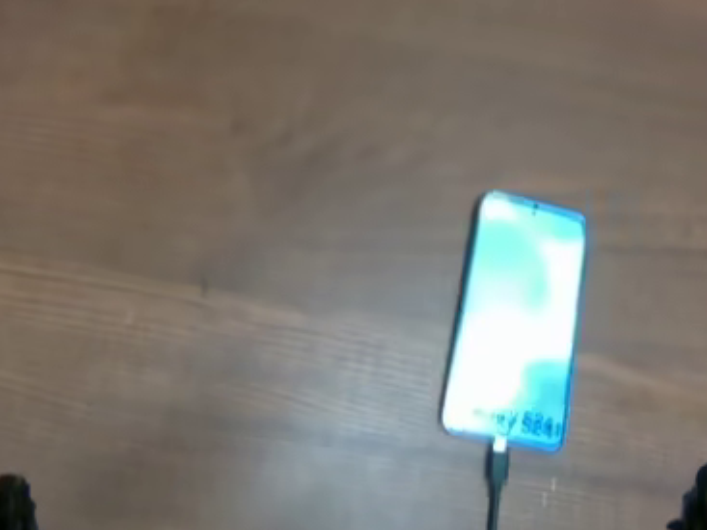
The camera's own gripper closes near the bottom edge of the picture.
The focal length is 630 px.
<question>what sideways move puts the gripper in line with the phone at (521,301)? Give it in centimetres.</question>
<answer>Right by 11.4 cm.</answer>
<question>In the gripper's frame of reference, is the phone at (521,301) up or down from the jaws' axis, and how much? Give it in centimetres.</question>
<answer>Down by 10.9 cm.</answer>
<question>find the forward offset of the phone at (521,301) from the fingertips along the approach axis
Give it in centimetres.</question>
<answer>Approx. 28.2 cm.</answer>
